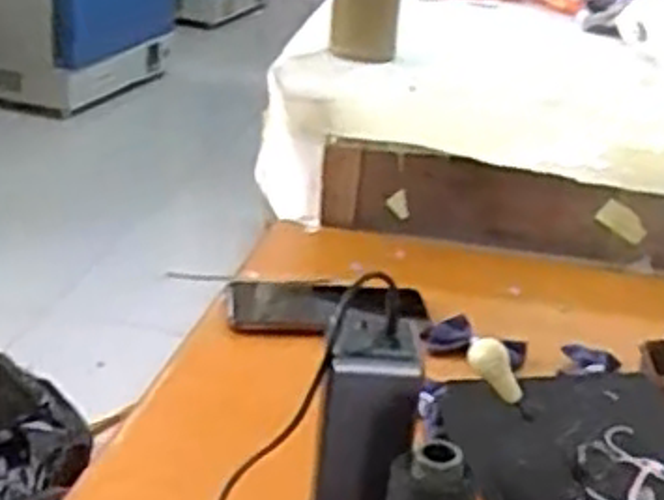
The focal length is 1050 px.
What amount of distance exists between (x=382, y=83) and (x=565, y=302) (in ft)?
0.87

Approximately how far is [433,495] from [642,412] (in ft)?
0.89

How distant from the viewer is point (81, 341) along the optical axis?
5.978 feet

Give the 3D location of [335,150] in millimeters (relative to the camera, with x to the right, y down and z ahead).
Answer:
(5, -93, 991)

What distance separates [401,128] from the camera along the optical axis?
98.3 centimetres

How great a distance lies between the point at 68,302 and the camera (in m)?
1.83

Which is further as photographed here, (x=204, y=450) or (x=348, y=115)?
(x=348, y=115)

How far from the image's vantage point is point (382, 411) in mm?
533

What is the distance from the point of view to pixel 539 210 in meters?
1.03

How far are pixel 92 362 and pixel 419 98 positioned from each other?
104.2 centimetres

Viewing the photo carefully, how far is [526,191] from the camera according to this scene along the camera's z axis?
1013mm

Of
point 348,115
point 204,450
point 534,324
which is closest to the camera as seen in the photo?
point 204,450

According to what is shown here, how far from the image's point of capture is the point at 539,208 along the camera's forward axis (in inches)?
40.33

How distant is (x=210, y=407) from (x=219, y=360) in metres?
0.07

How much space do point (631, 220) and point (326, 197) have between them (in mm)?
299

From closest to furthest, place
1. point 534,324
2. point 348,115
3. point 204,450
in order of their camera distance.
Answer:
point 204,450 < point 534,324 < point 348,115

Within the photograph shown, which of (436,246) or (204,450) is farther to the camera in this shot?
(436,246)

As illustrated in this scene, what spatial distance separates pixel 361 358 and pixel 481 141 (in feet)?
1.68

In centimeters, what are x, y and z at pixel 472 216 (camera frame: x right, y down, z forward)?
(14.2, -3.4, 105.1)

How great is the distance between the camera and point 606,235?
1.02 m

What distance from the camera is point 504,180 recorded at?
39.75 inches

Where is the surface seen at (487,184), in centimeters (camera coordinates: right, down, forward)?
(15.2, -6.4, 101.7)
